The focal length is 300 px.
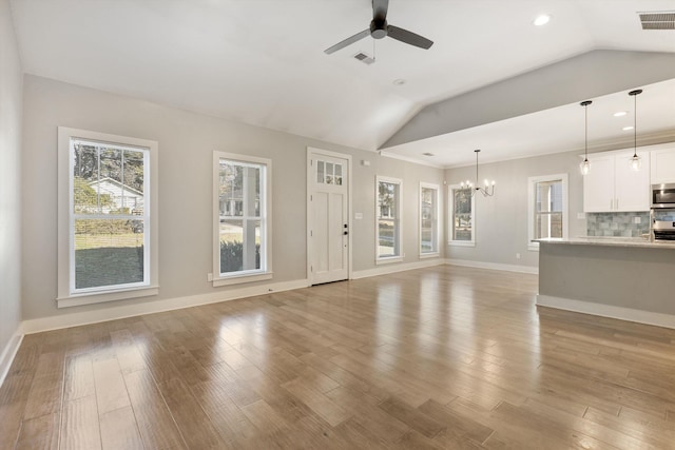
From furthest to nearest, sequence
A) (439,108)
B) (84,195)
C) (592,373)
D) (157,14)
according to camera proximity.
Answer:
(439,108) → (84,195) → (157,14) → (592,373)

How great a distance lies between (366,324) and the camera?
11.9 feet

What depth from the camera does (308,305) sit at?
4.52 m

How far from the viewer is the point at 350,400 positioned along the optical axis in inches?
80.8

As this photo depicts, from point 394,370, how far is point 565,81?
4453 mm

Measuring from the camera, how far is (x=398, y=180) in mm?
7652

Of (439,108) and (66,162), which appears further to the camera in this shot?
(439,108)

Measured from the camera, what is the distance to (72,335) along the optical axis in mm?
3291

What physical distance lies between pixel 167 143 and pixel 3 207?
205 centimetres

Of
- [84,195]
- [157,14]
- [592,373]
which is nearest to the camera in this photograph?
[592,373]

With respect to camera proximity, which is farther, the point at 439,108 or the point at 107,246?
the point at 439,108

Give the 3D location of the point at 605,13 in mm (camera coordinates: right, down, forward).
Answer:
(2752, -2174, 3111)

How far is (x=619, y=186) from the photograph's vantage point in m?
5.77

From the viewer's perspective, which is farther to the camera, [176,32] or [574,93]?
[574,93]

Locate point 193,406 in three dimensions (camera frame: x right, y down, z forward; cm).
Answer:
(-95, 120, 200)

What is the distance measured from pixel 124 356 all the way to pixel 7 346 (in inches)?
36.5

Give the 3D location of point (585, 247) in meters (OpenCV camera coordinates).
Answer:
(3.44, 0.31, 4.21)

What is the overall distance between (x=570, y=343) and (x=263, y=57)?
4.75m

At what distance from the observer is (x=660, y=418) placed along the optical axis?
1854 mm

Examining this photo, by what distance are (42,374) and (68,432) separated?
105cm

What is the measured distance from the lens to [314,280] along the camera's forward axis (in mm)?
5961

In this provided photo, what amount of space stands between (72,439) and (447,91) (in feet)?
19.5

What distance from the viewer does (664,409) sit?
1.95 m
